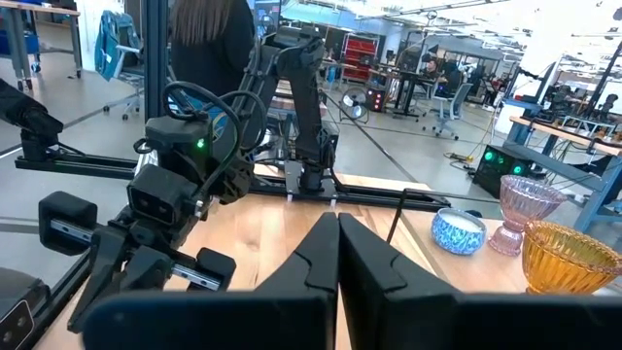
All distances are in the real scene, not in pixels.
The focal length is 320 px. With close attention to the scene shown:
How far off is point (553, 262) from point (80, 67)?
5.620m

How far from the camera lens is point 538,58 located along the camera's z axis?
4.165 meters

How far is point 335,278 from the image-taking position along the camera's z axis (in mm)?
65

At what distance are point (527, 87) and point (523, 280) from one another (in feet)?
14.919

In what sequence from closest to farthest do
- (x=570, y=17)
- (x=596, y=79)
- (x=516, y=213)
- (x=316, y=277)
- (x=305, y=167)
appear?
(x=316, y=277), (x=516, y=213), (x=305, y=167), (x=596, y=79), (x=570, y=17)

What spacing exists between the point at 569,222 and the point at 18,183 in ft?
14.925

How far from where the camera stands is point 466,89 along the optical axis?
5003 mm

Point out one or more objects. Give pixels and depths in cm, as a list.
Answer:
- person (209, 44): 126.5 cm

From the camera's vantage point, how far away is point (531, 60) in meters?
4.245

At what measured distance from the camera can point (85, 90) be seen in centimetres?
401.0

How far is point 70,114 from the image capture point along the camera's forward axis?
124.58 inches

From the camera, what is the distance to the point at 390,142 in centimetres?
450.8

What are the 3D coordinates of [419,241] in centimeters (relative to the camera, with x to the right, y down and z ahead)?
(14.0, 8.7, 40.3)

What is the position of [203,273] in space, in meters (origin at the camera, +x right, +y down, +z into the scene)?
(-0.105, 0.100, 0.312)

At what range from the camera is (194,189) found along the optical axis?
29.8 cm

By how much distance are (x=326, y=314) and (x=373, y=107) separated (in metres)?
5.783

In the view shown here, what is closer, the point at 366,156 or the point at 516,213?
the point at 516,213

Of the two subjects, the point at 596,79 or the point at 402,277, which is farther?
the point at 596,79
